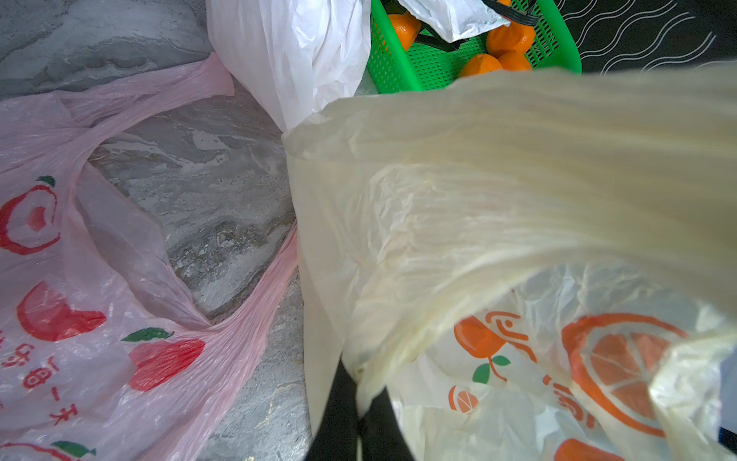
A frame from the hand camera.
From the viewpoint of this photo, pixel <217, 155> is 279 millimetres away.
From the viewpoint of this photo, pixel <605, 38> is 499 millimetres away.
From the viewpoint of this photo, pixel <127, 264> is 228 millimetres away.
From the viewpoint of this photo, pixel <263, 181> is 291 millimetres away.
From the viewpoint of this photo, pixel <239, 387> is 240 millimetres away.
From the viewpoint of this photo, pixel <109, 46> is 264 millimetres away.
